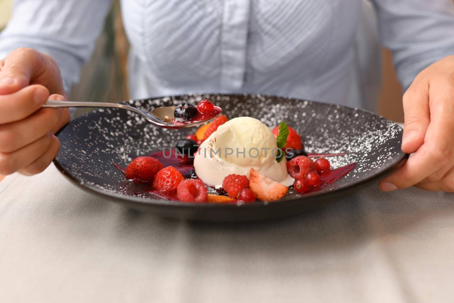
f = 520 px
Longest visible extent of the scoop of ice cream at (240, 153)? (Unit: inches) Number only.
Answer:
2.8
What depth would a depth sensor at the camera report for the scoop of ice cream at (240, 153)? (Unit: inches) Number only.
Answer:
16.1
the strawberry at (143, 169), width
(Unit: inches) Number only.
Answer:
0.8
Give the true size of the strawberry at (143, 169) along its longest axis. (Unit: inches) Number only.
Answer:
1.1
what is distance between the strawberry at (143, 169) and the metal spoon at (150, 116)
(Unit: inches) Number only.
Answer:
1.9
